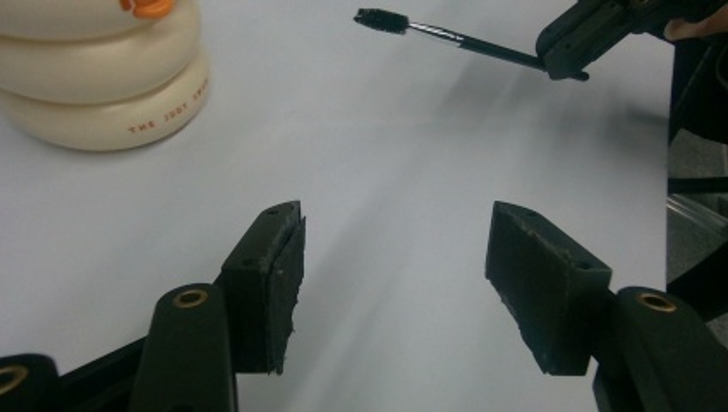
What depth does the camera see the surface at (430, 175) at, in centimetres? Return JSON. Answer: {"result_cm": 23.7}
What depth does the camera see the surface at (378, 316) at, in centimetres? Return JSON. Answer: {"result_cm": 18.3}
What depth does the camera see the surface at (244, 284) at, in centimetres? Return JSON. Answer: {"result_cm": 7.0}
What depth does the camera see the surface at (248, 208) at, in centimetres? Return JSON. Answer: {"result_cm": 19.7}
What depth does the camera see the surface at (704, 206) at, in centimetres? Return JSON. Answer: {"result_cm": 114.4}
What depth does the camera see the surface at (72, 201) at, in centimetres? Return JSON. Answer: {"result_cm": 17.9}
